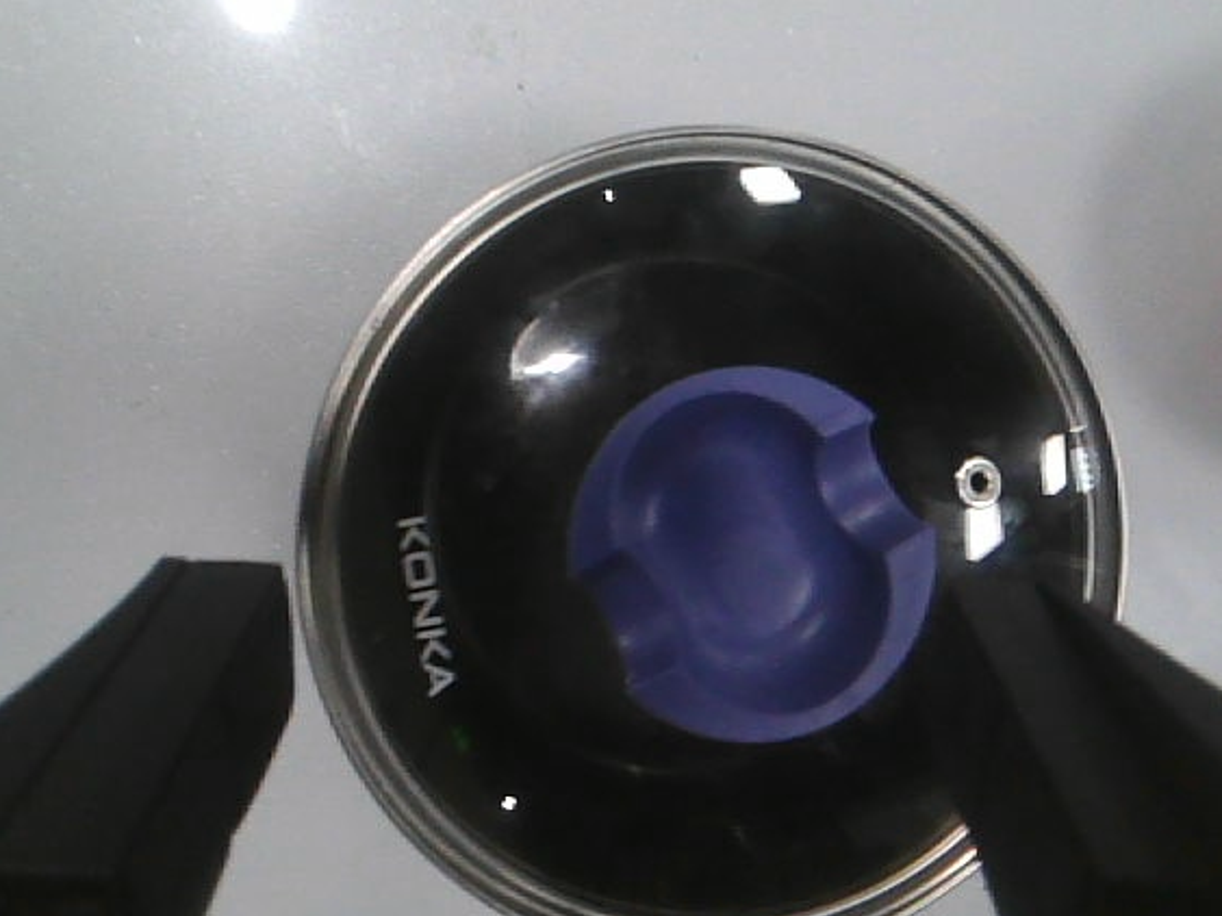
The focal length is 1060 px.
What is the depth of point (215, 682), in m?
0.086
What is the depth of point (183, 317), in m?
0.310
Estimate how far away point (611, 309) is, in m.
0.304
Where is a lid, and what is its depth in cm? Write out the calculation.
Position in the image: (771, 847)
Edges: (498, 903), (900, 176)
Size in pixels = √((900 − 498)² + (903 − 176)²) = 831 px
True size ≈ 17.1 cm
Distance from the camera = focal length × true size ÷ size in pixels = 1060 × 17.1 ÷ 831 = 21.8 cm
